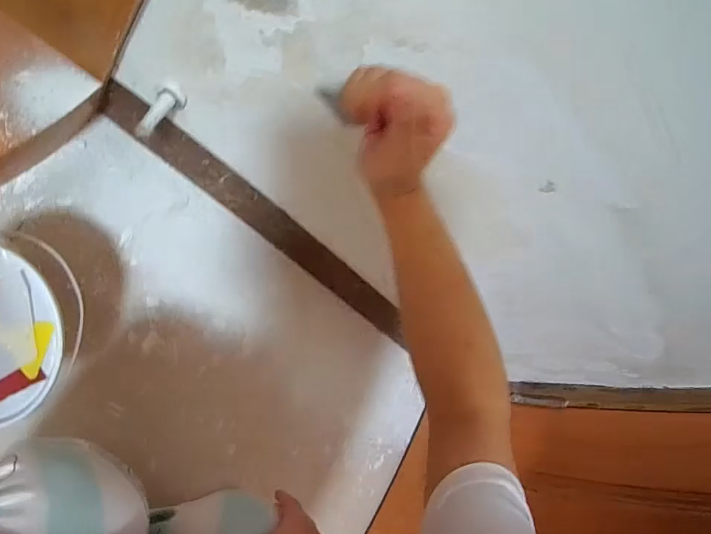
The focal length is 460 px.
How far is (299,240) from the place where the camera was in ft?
2.146

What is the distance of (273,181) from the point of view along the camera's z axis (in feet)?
1.789

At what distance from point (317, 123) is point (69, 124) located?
34.6 cm

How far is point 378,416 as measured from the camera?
81.9 centimetres

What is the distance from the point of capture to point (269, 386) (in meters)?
0.676

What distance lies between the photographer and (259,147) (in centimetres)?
49.3

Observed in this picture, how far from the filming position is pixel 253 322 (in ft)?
2.195

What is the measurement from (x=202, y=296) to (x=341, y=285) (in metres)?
0.223

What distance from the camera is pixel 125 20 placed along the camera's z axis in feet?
1.122

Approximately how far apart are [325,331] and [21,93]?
585 mm

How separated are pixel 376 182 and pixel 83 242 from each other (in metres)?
0.421

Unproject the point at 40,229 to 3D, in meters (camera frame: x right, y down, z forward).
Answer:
(-0.394, -0.048, 0.475)

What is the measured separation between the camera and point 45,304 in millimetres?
339

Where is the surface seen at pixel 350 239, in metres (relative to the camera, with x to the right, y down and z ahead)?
(-0.007, -0.036, 0.604)

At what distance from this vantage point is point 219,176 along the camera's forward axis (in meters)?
0.578

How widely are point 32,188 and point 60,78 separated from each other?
0.156 meters

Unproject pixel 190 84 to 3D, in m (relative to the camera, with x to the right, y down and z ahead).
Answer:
(-0.167, -0.194, 0.430)
